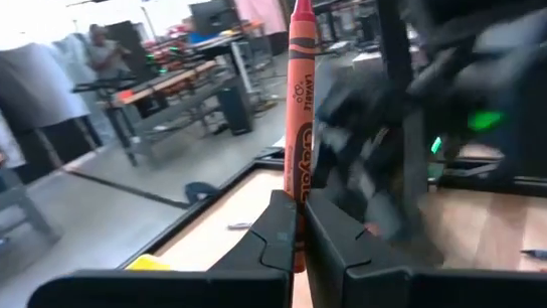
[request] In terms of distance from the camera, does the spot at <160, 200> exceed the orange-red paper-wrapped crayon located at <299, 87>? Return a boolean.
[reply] True
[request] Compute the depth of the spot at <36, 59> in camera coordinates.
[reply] Close to 4.31 meters.
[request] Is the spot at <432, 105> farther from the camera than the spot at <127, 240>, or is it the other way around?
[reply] It would be the spot at <127, 240>.
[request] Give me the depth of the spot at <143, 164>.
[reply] The camera is 3.96 meters from the spot at <143, 164>.
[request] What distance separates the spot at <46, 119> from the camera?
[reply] I'd estimate 4.46 meters.
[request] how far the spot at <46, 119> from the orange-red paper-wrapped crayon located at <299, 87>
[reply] About 5.42 meters apart.
